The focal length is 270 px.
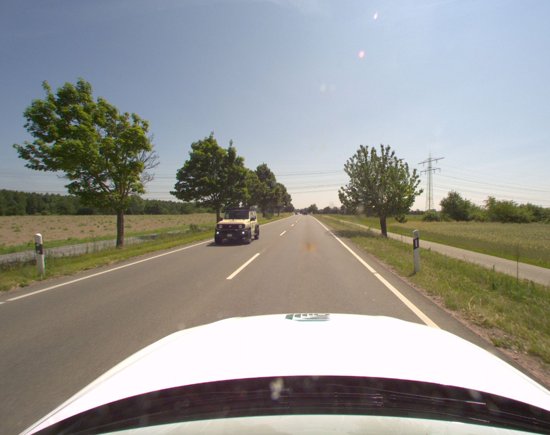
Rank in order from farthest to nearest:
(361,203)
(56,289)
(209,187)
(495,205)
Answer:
(495,205) → (209,187) → (361,203) → (56,289)

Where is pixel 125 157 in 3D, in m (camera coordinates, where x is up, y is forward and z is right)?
(3.01, 14.65, -7.50)

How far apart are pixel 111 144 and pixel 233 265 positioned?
9.92m

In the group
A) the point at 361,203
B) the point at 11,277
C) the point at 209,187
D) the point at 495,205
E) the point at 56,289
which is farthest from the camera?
the point at 495,205

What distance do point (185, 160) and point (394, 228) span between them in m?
28.7

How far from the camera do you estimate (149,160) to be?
49.5ft

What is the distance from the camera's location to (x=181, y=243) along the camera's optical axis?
13.9 meters

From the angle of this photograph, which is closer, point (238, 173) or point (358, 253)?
point (358, 253)

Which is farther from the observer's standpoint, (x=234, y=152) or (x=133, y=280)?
(x=234, y=152)

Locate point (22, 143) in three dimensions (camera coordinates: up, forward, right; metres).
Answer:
(3.31, 13.47, -11.20)

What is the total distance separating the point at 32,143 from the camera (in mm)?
14196

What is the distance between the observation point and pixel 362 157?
768 inches

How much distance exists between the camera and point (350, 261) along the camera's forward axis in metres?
7.98

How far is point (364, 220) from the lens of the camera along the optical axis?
6667 cm

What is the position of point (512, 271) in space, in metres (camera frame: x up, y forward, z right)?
(-2.33, 10.87, 10.39)

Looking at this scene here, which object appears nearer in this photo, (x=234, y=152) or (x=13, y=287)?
(x=13, y=287)

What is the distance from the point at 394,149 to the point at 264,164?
145 ft

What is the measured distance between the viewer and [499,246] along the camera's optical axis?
635 inches

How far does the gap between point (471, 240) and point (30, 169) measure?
2698cm

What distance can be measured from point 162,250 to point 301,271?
24.3 feet

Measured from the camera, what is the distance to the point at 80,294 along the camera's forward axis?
221 inches

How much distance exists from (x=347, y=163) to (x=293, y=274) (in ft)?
51.7

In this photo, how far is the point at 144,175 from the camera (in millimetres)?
17205
